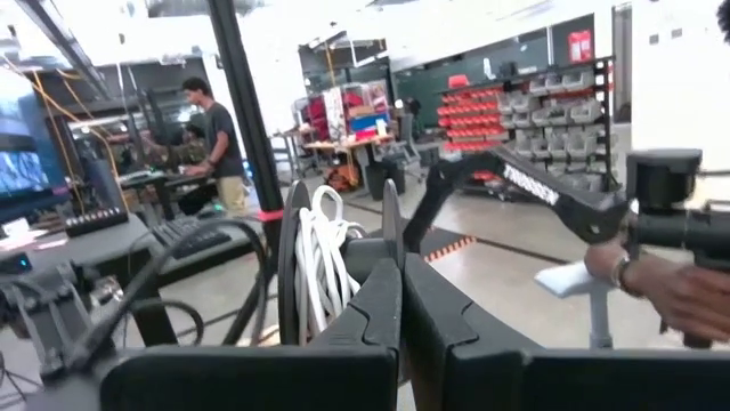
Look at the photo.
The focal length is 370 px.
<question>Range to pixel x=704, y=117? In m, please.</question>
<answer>Pixel x=704, y=117 sits about 2.12 metres away.</answer>
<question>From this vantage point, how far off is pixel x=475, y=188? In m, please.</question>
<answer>Maybe 4.00 metres.</answer>
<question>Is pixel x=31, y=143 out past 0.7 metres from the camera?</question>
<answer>Yes</answer>
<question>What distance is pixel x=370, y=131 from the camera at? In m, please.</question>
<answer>The depth is 5.17 metres.</answer>
